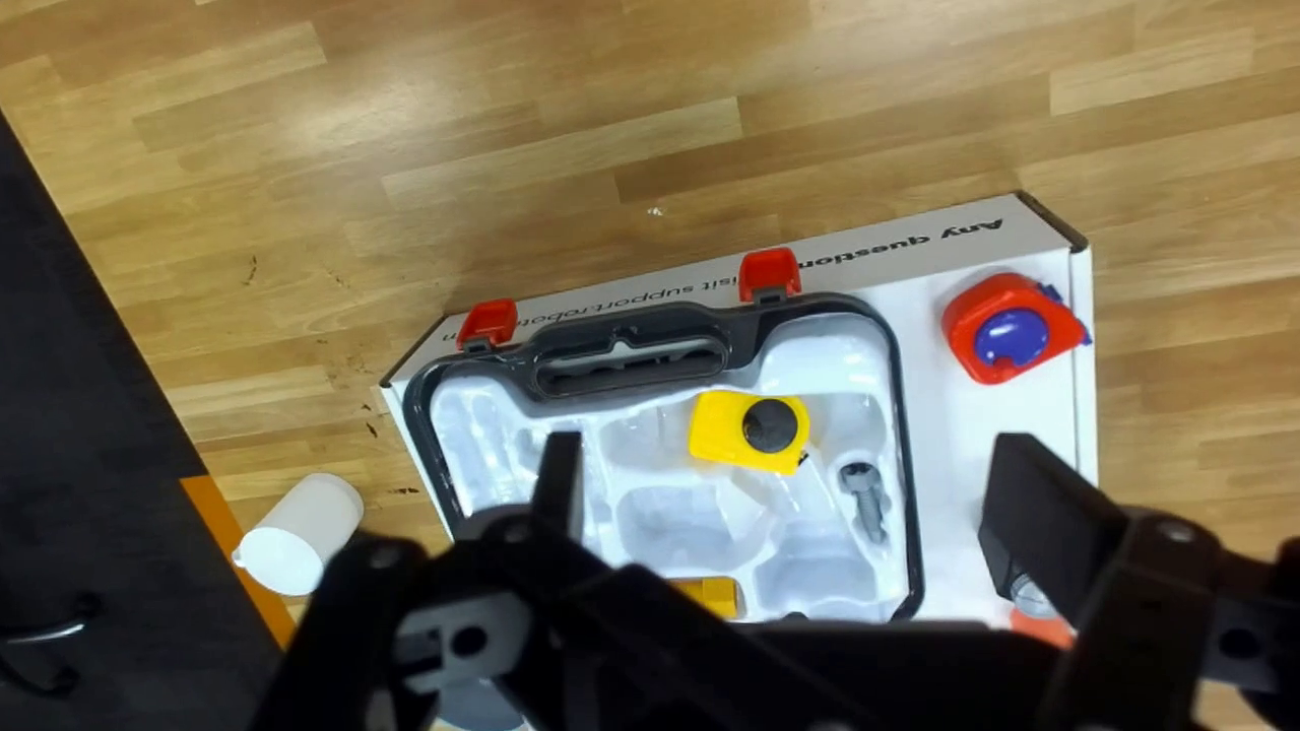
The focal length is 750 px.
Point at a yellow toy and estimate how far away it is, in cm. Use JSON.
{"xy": [746, 427], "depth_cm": 40.8}
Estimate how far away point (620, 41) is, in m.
0.476
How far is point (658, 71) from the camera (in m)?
0.481
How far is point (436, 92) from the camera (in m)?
0.504
